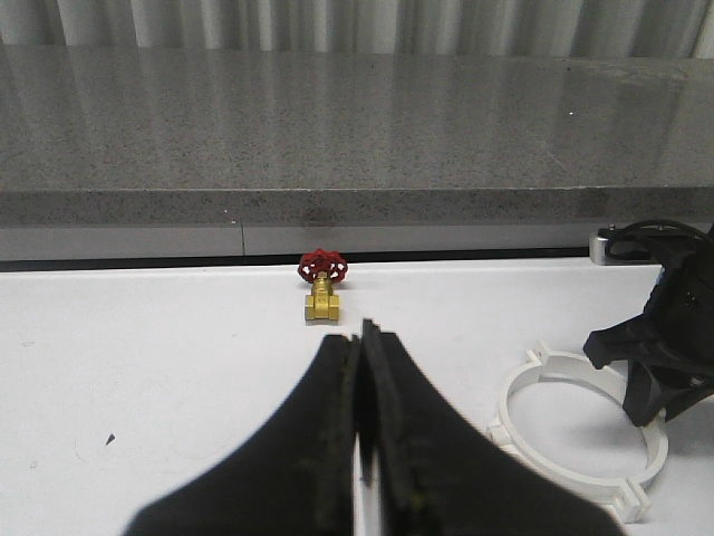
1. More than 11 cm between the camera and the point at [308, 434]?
Nope
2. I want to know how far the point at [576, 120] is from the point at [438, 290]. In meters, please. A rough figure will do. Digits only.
0.36
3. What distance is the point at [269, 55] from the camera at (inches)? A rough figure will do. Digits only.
41
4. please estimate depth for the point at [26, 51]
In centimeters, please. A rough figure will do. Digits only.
100
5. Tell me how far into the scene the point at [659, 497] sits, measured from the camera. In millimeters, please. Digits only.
382
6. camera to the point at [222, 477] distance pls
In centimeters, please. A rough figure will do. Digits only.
6
